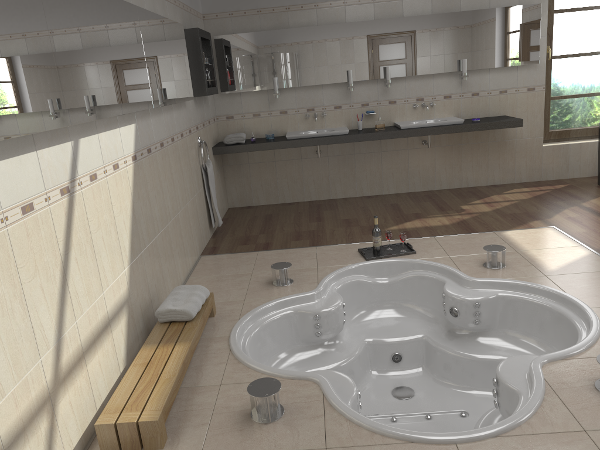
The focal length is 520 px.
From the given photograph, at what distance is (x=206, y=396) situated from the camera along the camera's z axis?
2451 mm

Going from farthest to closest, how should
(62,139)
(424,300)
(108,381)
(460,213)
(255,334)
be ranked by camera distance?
(460,213)
(424,300)
(255,334)
(108,381)
(62,139)

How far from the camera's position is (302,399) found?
236 cm

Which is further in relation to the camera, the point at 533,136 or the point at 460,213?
the point at 533,136

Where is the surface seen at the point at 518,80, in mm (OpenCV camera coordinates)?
(2387, -1575, 5667)

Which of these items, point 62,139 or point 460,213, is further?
point 460,213

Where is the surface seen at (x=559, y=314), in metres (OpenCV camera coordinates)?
(1.53, 0.53, 3.06)

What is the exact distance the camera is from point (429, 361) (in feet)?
11.7

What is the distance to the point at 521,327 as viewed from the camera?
3.32 meters

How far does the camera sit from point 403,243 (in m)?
4.09

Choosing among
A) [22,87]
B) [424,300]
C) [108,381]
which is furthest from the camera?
[424,300]

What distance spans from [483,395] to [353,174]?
321 cm

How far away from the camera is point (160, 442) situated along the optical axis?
2112 millimetres

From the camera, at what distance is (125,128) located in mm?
2957

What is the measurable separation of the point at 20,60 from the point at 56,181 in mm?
517

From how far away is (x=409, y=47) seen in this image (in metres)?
5.51

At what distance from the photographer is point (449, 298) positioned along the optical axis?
11.2ft

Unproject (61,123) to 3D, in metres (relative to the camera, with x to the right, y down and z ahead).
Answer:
(-0.94, -0.40, 2.04)

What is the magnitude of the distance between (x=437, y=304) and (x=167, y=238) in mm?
1970

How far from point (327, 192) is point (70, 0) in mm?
4086

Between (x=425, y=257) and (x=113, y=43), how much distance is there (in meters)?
2.58

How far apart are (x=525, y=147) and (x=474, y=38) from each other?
1357mm

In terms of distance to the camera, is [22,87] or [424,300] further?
[424,300]
